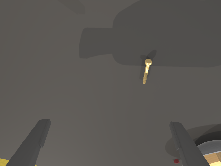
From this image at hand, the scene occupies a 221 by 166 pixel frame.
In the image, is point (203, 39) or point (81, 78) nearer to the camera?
point (203, 39)

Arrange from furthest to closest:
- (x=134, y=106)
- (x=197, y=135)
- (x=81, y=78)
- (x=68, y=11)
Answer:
(x=197, y=135) > (x=134, y=106) > (x=81, y=78) > (x=68, y=11)

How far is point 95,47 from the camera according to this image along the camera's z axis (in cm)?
15.8

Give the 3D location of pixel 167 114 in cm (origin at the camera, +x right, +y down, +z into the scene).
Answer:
(8.5, 4.7, 23.1)

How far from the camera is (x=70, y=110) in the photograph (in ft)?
0.76

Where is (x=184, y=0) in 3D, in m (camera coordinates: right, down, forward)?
(0.061, -0.068, 0.126)

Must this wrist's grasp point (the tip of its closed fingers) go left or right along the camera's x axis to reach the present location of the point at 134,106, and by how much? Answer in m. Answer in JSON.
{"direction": "right", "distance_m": 0.034}

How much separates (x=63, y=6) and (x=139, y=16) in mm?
67

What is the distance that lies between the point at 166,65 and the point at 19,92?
0.628 ft

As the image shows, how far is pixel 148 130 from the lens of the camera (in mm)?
263

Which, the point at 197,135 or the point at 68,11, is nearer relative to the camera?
the point at 68,11

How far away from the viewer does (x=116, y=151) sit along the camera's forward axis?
322 mm

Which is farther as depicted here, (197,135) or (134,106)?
(197,135)

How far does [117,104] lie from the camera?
21.9 centimetres

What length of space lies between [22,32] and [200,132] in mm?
298

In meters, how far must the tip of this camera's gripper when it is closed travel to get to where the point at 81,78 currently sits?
0.09

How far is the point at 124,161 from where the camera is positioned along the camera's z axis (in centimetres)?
35.7

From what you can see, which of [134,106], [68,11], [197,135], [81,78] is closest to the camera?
[68,11]

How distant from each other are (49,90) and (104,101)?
0.245 ft

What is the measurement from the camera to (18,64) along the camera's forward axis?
0.573 feet

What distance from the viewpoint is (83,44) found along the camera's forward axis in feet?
0.51

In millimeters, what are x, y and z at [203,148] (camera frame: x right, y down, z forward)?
(155, 110, 258)

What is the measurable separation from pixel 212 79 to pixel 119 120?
13.9cm

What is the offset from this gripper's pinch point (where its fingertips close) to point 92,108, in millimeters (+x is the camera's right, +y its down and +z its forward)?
(-27, 8, 109)

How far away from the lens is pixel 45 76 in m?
0.19

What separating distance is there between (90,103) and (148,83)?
85 mm

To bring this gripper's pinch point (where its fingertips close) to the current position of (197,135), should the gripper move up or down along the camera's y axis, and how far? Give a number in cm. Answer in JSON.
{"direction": "down", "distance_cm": 6.3}
